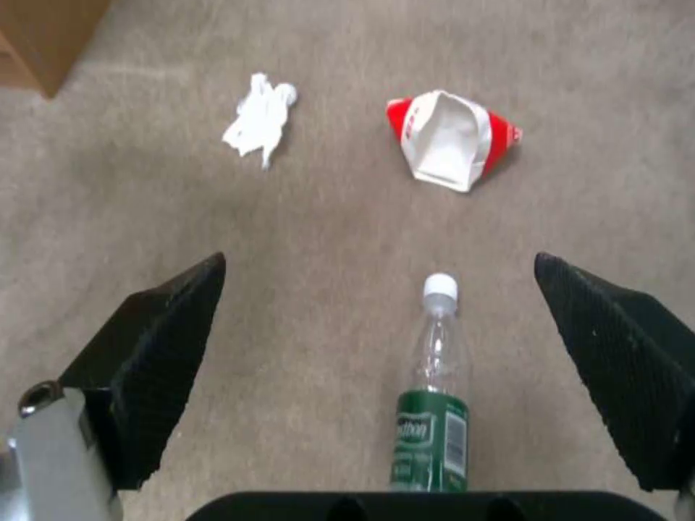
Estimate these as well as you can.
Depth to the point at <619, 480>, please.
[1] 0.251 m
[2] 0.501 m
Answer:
[1]
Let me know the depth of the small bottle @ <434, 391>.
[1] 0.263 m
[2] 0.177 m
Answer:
[1]
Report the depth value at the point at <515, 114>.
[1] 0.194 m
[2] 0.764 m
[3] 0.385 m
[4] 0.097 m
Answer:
[3]
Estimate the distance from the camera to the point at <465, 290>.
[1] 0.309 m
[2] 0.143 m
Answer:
[1]
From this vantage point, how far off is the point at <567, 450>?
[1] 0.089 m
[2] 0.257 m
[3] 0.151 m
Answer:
[2]
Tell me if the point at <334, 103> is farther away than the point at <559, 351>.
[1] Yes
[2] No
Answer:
[1]
